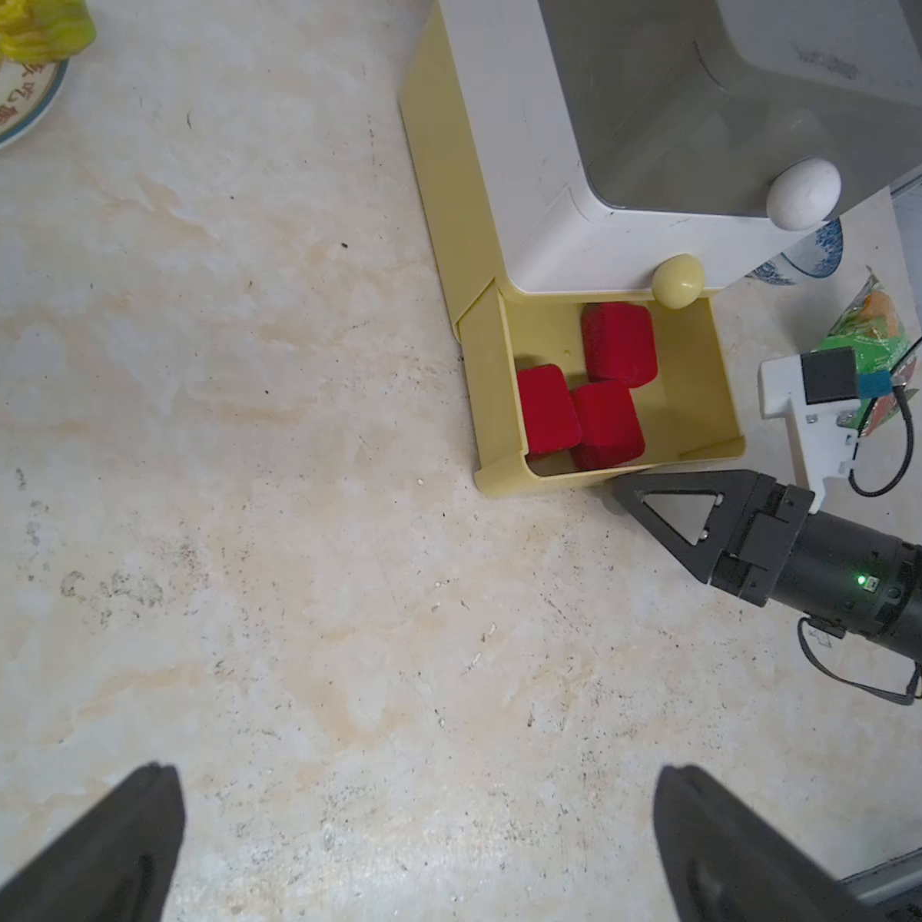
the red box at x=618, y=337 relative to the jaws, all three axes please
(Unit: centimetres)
Right by 15.9 cm / up by 0.8 cm / forward by 31.7 cm.
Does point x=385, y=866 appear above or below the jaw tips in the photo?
Below.
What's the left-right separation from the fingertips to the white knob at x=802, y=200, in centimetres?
Right by 18.6 cm.
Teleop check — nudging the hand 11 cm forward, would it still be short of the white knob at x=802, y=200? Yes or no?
Yes.
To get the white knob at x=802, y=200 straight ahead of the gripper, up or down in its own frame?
Up.
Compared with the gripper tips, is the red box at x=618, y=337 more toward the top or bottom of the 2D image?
Top.
